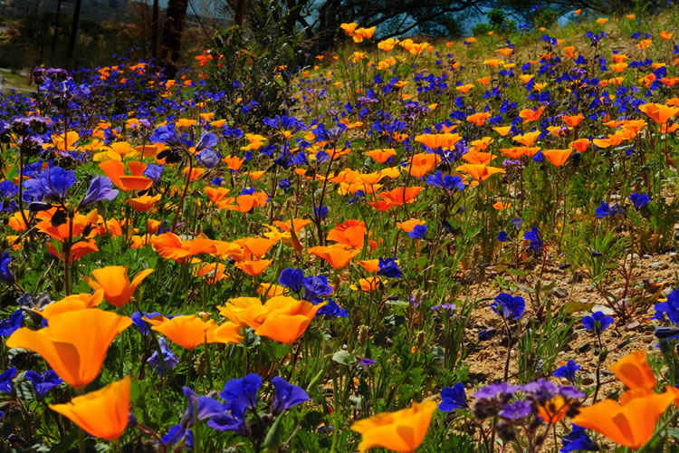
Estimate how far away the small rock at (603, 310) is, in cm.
283.7
